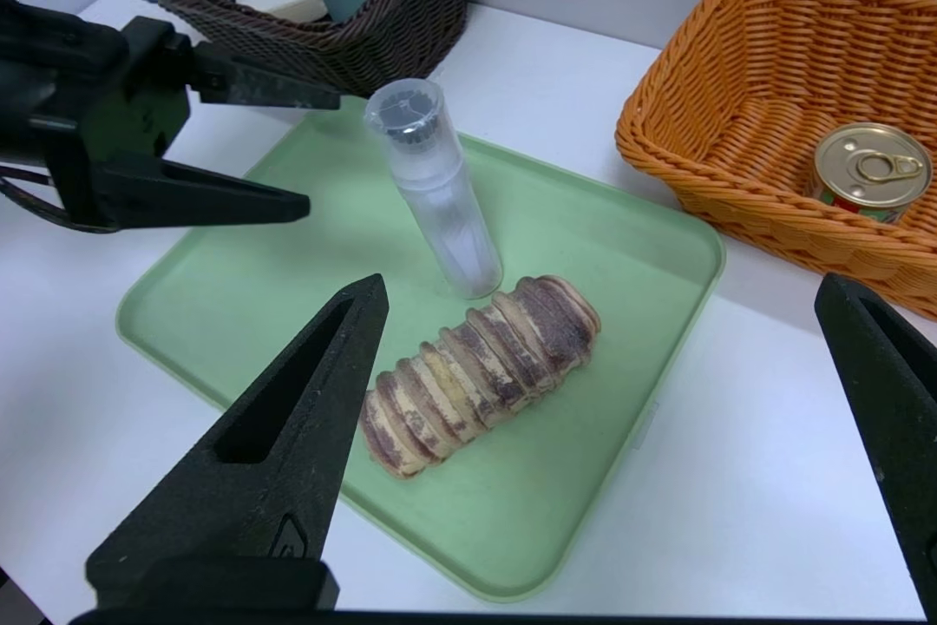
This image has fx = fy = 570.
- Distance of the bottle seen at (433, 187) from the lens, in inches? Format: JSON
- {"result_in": 11.4}
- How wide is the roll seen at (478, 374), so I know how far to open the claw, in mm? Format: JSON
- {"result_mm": 63}
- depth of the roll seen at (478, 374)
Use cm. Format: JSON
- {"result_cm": 31.3}
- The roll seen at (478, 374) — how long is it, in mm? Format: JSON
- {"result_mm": 150}
